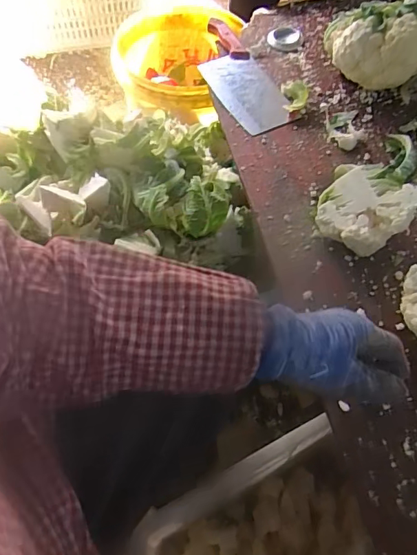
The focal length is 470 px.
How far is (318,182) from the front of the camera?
619 mm

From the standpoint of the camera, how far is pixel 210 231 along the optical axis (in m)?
0.63

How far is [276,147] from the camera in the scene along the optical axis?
0.66 meters

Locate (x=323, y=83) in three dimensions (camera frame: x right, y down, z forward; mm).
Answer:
(182, -308, 722)

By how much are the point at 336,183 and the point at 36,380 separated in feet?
1.33

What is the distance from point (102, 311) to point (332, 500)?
0.57 meters

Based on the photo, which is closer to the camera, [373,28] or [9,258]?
[9,258]

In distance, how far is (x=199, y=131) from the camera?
72.5 cm

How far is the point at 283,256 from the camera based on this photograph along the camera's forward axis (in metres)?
0.57

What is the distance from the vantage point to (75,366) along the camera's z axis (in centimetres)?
32.5

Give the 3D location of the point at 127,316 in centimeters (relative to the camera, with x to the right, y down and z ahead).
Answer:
(-5.5, 2.7, 32.3)

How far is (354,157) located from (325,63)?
0.22 m

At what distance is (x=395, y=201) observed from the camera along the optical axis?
53.3 centimetres

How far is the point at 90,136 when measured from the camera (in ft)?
2.17

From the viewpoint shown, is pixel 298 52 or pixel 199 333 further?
pixel 298 52

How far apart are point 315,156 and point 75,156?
340 mm

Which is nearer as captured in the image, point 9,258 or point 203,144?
point 9,258

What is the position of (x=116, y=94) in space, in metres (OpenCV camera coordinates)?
(-0.236, -0.470, 1.188)

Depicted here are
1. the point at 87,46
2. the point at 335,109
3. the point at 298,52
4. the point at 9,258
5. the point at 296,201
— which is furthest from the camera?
the point at 87,46

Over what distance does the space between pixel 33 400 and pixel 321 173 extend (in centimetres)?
46.1

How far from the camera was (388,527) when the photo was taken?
419 millimetres

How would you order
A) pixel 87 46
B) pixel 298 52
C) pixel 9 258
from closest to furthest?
pixel 9 258 → pixel 298 52 → pixel 87 46

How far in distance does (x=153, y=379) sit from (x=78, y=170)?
0.43 m
